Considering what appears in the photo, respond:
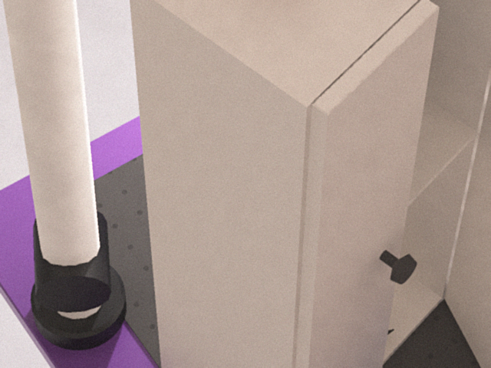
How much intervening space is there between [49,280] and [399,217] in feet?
1.279

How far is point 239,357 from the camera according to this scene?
1566 mm

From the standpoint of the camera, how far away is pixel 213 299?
1514 mm

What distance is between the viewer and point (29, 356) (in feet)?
8.648

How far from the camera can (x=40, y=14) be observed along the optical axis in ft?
4.329

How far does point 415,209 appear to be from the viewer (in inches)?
66.85

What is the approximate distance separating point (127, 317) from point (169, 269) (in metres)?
0.255

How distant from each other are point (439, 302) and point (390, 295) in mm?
244

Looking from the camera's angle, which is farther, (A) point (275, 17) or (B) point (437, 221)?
(B) point (437, 221)

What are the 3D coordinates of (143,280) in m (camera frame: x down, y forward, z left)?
(0.103, 1.805, 0.108)

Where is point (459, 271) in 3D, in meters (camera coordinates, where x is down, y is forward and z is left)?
(0.088, 1.711, -0.216)

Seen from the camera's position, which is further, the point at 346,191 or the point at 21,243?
the point at 21,243

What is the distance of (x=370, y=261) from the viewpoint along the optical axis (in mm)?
1443

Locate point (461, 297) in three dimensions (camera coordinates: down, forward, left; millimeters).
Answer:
(116, 1734, -221)

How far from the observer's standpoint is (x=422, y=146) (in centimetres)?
151.6

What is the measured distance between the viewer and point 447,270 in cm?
173.6

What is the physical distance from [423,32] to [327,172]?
0.122 meters

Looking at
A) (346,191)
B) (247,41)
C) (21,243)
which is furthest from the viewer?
(21,243)

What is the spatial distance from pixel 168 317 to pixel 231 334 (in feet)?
0.340

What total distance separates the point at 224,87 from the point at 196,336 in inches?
17.29

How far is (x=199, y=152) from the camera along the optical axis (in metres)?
1.328

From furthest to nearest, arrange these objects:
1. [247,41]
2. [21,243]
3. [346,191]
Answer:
[21,243]
[346,191]
[247,41]

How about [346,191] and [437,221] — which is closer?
[346,191]
